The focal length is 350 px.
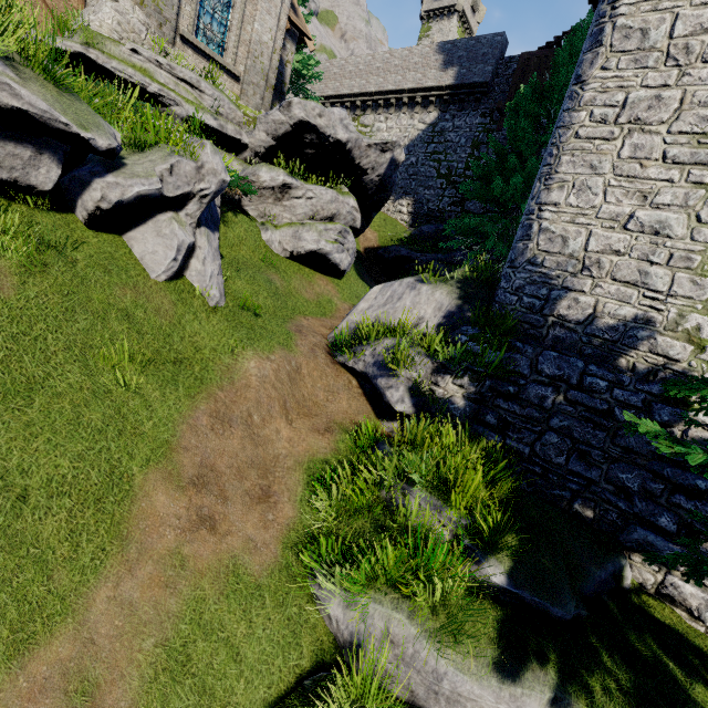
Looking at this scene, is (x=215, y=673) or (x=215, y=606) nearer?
(x=215, y=673)

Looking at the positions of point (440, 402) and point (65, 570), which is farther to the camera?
point (440, 402)

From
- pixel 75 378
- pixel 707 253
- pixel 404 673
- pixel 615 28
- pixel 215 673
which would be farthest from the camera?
pixel 615 28

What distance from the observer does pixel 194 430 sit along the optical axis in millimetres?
5387

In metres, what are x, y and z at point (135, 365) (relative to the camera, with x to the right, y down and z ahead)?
(-3.36, 0.18, 5.44)

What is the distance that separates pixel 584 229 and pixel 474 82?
62.9 feet

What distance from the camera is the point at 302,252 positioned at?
40.3ft

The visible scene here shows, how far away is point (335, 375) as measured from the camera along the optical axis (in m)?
8.35

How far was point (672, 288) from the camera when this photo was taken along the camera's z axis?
19.9 ft

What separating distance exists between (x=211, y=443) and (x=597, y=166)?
27.7 feet

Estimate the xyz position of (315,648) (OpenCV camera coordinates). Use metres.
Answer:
(-0.47, 3.66, 4.39)

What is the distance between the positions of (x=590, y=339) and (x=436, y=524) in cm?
460

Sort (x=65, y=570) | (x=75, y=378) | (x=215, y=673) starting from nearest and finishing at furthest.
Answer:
(x=65, y=570)
(x=215, y=673)
(x=75, y=378)

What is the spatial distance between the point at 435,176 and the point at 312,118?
485 inches

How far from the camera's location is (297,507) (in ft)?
18.3

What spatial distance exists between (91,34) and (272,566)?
14668mm

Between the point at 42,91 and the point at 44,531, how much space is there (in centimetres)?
575

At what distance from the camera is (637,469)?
588 centimetres

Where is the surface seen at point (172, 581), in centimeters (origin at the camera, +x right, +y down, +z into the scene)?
(-209, 261, 407)

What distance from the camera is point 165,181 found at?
6.42 meters

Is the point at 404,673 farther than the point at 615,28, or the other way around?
the point at 615,28

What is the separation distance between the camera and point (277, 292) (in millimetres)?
9953

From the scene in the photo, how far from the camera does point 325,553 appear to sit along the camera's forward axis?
190 inches
